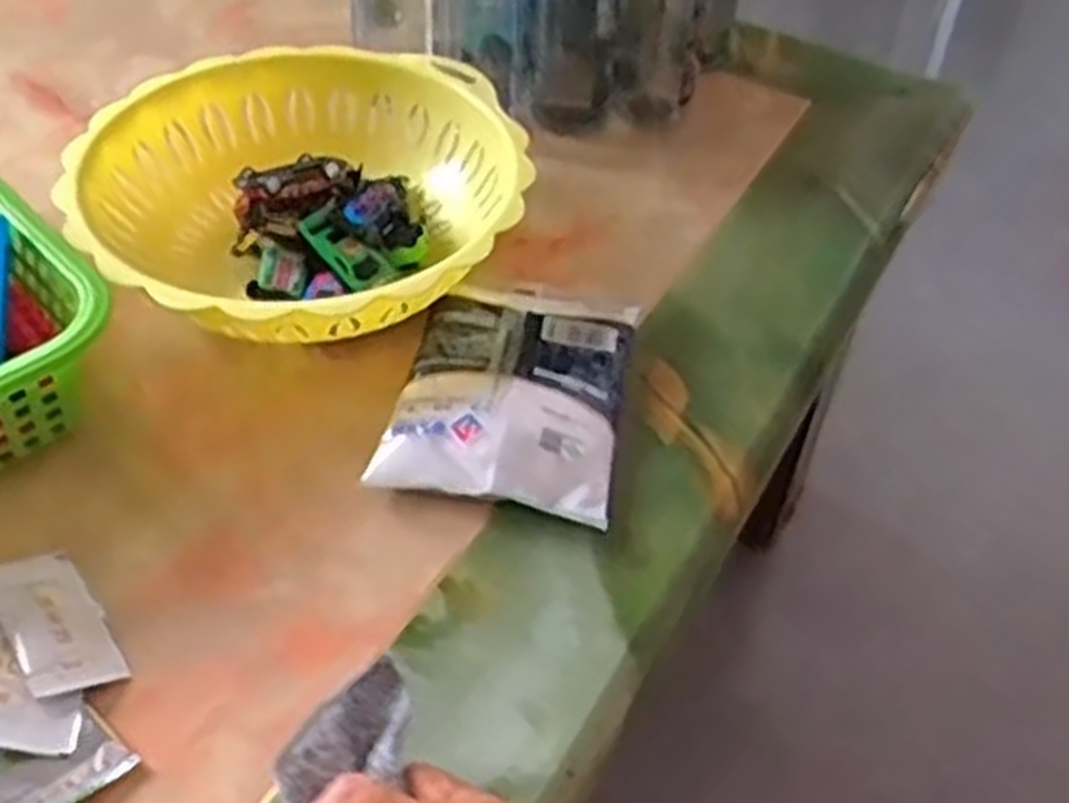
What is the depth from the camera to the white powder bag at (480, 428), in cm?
56.8
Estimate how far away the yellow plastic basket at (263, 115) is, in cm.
62.9
